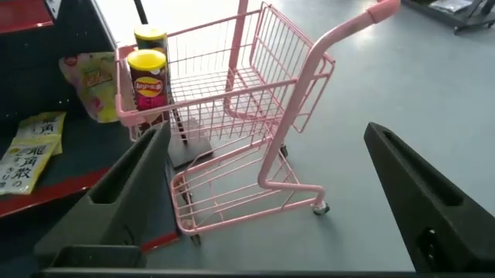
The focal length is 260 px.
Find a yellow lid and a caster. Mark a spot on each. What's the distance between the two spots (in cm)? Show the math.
Yellow lid: at (145, 59), depth ≈ 47.4 cm
Caster: at (319, 211), depth ≈ 109.0 cm
Offset across the image ≈ 67.5 cm
Depth offset = 109.0 − 47.4 = 61.6 cm
Total distance = √(offset across the image² + depth offset²) = √(67.5² + 61.6²) = 91.4 cm
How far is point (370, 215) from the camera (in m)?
1.125
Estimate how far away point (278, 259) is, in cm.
101.2
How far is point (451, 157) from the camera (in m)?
1.331
